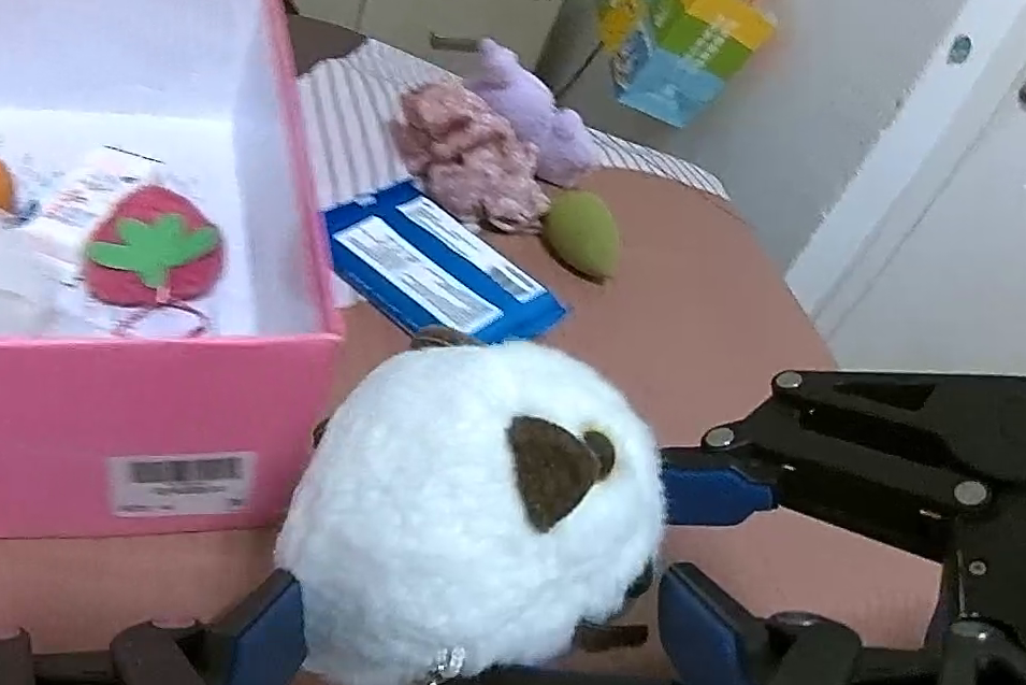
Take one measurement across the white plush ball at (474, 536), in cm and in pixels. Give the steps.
Real size ≈ 6.4 cm
Edges: (410, 350), (519, 665)
Size in the image = √((519 - 410)² + (665 - 350)²) = 333 px
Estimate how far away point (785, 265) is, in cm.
88.0
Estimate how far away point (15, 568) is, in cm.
25.2
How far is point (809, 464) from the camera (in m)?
0.172
